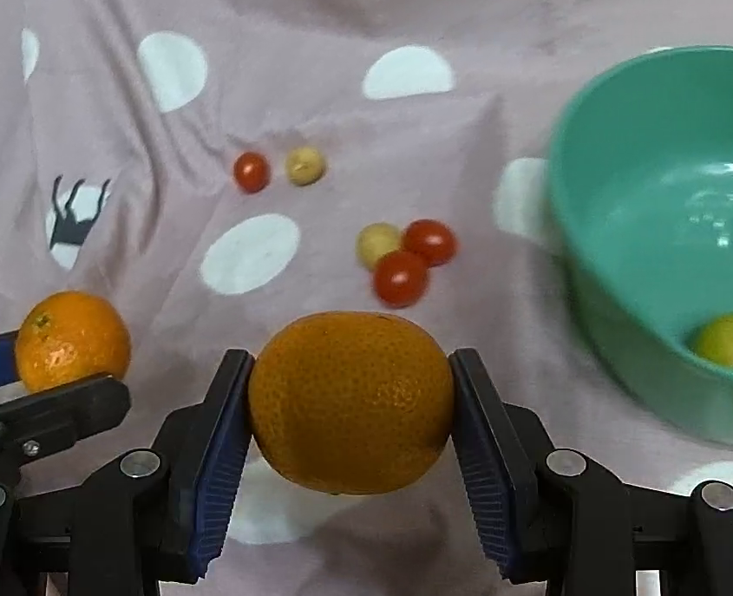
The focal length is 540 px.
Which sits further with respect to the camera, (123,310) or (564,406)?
(123,310)

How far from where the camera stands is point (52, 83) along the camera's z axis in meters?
0.39

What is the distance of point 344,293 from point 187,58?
251mm

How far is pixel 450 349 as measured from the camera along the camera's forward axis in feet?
0.81

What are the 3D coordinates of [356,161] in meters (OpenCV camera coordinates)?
(-0.007, -0.095, 0.366)

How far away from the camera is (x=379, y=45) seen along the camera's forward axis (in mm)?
389

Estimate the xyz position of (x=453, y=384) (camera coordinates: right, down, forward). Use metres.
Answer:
(0.018, 0.019, 0.111)

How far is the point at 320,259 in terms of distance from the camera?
319mm

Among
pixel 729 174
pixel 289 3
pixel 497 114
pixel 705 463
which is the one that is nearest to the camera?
pixel 705 463

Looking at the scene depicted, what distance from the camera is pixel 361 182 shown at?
0.35 m

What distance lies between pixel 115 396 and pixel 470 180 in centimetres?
22.9

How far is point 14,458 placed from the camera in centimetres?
11.7

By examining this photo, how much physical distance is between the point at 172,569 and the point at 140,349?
0.866 ft

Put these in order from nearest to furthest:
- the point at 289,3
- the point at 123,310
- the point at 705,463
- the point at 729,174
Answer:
1. the point at 705,463
2. the point at 729,174
3. the point at 123,310
4. the point at 289,3

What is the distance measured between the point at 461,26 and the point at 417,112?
0.09m

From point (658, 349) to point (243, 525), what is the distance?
0.518ft

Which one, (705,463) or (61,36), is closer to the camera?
(705,463)

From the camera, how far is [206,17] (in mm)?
390

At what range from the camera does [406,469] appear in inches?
4.06

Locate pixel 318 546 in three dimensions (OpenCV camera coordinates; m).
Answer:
(-0.016, 0.091, 0.178)

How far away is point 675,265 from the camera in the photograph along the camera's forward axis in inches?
9.37

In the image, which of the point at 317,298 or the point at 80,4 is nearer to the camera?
the point at 317,298

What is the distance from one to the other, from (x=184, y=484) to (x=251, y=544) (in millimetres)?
127
